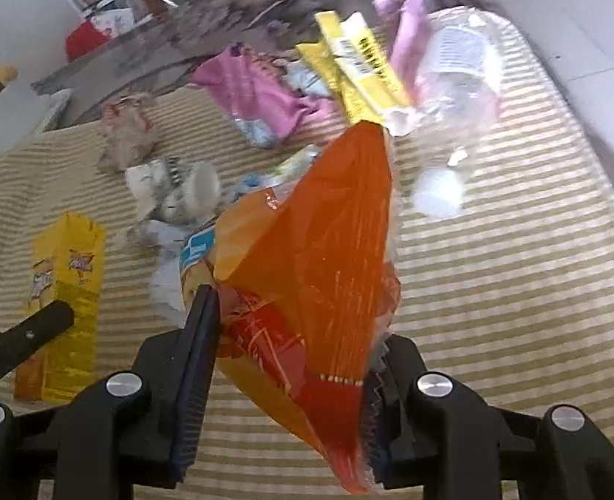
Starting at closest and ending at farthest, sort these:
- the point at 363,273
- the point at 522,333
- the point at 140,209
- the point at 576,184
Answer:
the point at 363,273
the point at 522,333
the point at 576,184
the point at 140,209

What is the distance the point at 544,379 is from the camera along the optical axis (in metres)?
0.21

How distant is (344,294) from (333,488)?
17.2 cm

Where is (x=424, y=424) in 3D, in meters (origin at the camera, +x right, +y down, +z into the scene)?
(0.022, 0.033, 0.078)

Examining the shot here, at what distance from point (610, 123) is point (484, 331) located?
4.230ft

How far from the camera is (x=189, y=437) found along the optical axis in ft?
0.26

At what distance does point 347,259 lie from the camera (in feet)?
0.30

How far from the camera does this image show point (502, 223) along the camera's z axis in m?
0.27

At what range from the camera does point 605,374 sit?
19.2 centimetres

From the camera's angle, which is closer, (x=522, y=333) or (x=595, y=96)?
(x=522, y=333)

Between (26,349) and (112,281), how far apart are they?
159 millimetres

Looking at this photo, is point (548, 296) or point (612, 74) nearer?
point (548, 296)

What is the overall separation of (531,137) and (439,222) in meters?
0.10

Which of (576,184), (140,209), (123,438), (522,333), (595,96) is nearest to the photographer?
(123,438)

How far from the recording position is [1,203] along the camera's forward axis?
1.619 ft

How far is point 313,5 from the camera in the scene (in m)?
0.53

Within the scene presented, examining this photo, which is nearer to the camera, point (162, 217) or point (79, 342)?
point (79, 342)

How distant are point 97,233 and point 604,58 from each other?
1.68 metres

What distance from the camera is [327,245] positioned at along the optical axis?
0.09 m

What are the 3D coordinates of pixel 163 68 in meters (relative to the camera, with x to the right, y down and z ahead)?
(-0.203, -0.255, 0.585)

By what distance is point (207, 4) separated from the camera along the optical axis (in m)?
0.68

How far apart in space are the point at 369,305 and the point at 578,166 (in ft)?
0.81

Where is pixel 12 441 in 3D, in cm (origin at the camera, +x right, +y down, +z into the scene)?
(-5.1, 3.6, 6.3)
